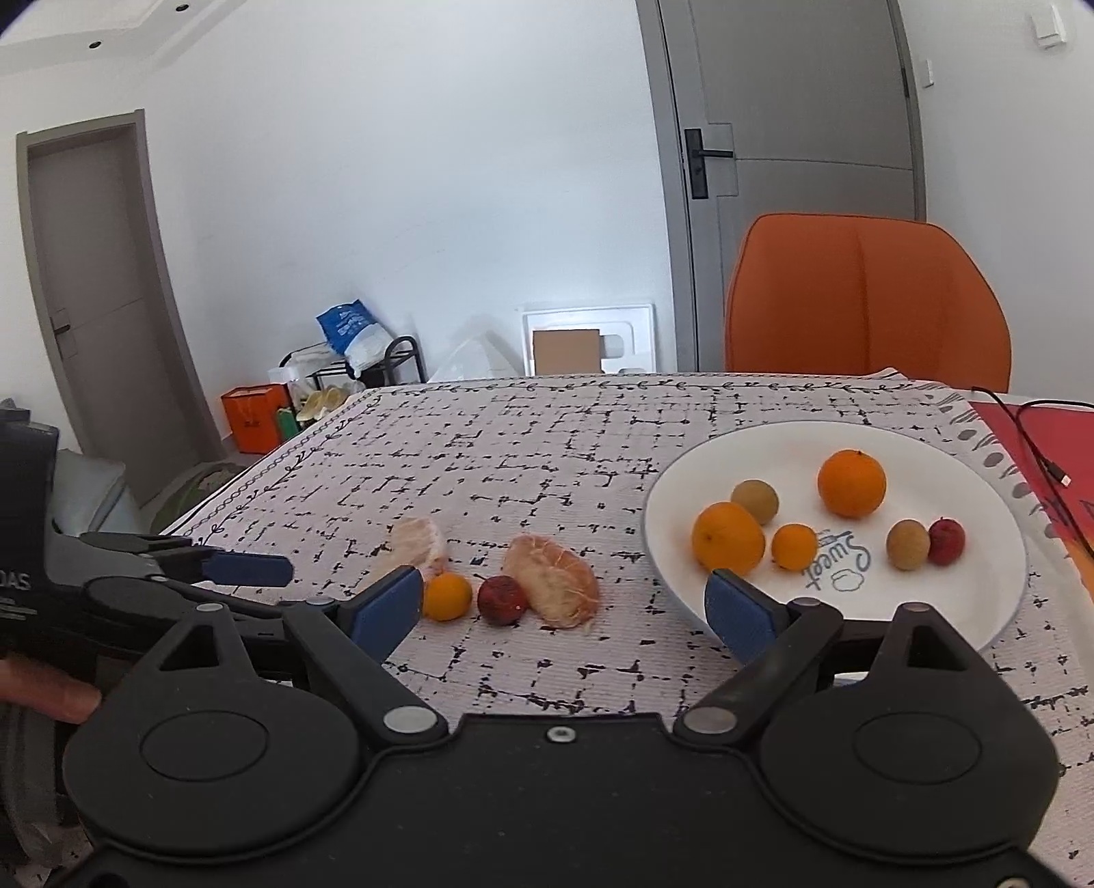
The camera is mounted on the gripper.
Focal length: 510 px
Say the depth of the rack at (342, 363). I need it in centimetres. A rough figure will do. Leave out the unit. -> 191
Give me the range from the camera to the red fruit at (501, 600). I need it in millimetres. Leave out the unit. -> 240
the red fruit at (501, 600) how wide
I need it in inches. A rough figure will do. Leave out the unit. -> 1
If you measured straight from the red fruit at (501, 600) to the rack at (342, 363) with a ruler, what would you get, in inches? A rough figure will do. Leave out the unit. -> 76
